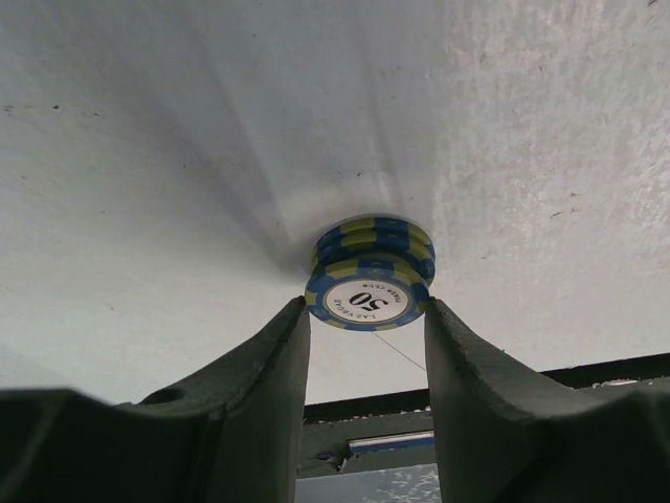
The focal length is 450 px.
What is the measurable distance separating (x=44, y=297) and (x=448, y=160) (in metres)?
0.141

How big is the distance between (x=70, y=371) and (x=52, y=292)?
66 millimetres

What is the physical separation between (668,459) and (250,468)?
0.059 m

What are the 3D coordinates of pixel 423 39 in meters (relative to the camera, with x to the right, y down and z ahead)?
(0.018, -0.043, 0.090)

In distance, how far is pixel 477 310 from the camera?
0.574 ft

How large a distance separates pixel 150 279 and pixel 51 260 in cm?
2.8

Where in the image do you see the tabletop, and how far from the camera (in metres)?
(607, 157), 0.114 metres

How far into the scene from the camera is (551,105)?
4.01 inches

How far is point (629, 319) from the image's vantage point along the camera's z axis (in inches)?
7.27

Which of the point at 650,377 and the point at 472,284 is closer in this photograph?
the point at 472,284

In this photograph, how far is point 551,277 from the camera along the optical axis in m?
0.157

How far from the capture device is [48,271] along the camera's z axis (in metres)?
0.149

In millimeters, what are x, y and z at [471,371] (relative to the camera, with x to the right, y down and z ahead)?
(26, 23, 83)

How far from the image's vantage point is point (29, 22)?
88 millimetres

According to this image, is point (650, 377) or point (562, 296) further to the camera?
point (650, 377)

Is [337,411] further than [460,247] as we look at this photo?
Yes

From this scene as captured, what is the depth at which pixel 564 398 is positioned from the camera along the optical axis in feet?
0.212

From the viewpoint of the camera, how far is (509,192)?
12.4cm
